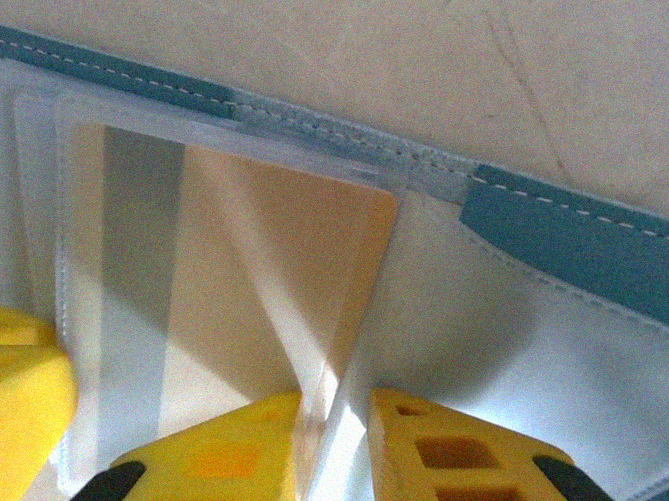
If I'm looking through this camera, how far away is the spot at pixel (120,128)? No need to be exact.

around 0.08 meters

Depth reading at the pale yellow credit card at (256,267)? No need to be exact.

around 0.08 meters

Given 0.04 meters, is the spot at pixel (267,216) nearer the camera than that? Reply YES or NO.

NO

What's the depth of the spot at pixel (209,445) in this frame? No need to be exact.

around 0.07 meters

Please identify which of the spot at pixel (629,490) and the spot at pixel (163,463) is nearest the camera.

the spot at pixel (163,463)

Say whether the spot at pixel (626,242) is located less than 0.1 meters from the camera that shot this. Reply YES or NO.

YES

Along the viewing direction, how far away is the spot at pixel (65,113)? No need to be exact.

around 0.08 meters

